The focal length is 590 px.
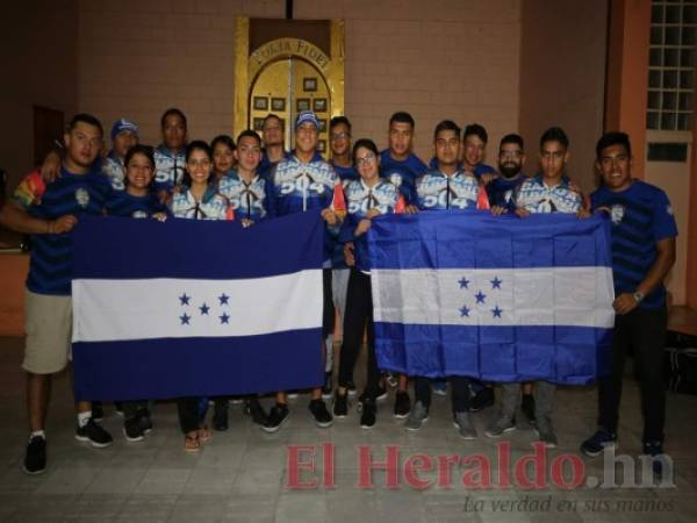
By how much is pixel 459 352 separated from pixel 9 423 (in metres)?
2.66

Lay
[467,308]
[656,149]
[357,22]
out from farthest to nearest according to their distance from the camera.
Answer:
[357,22] > [656,149] > [467,308]

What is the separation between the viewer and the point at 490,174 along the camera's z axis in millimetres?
4484

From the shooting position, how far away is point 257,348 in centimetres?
323

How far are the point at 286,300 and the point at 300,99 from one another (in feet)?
16.6

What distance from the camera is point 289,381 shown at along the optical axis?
129 inches

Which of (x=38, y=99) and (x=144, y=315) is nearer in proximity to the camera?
(x=144, y=315)

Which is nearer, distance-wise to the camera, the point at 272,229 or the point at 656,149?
the point at 272,229

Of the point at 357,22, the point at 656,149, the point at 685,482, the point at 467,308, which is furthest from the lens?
the point at 357,22

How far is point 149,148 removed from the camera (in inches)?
132

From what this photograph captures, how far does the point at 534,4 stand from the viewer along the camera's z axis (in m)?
7.54

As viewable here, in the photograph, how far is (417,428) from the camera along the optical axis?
343cm

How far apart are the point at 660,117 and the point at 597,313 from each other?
3.93m

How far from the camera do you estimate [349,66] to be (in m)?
8.05

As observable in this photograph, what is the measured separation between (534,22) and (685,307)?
3.96m

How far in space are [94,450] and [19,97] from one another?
5246mm

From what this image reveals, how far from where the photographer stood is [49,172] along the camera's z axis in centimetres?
296

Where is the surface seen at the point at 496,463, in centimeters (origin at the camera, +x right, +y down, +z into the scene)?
(74, 101, 294)

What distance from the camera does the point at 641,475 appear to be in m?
2.80

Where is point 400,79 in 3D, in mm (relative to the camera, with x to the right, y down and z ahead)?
(717, -2523, 8125)

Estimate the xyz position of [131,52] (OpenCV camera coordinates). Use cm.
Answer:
(-293, -282, 791)

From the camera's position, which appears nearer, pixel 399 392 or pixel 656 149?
pixel 399 392

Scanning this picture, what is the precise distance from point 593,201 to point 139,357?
257cm
